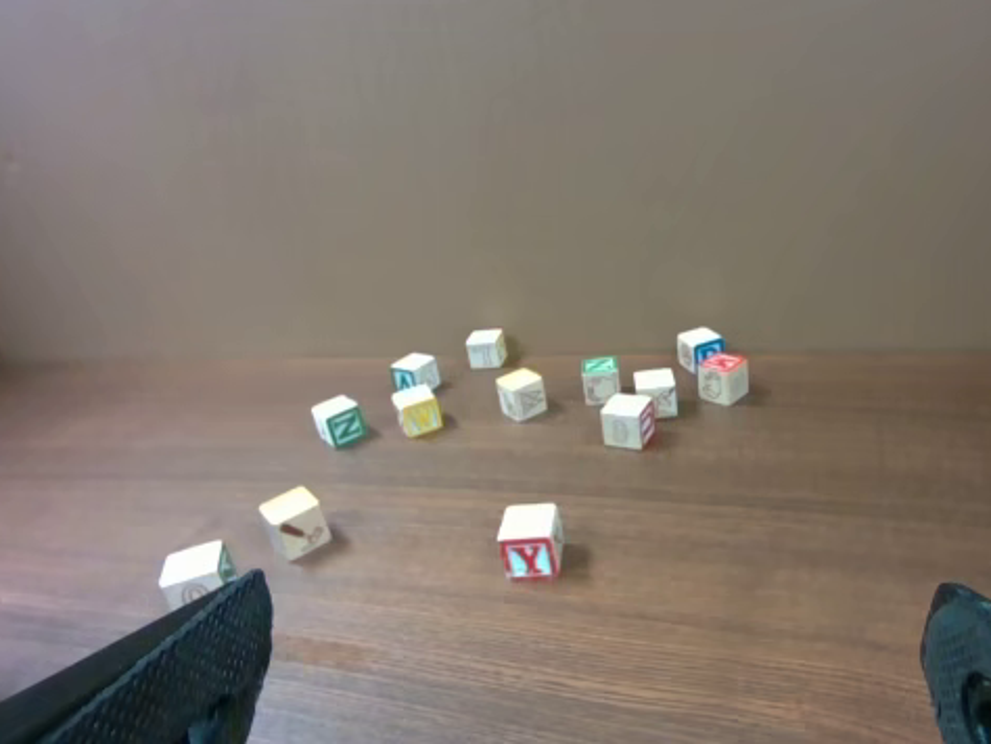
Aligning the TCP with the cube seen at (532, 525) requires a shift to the left.
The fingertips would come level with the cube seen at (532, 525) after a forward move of 0.24 metres.
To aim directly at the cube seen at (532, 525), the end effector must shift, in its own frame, down.
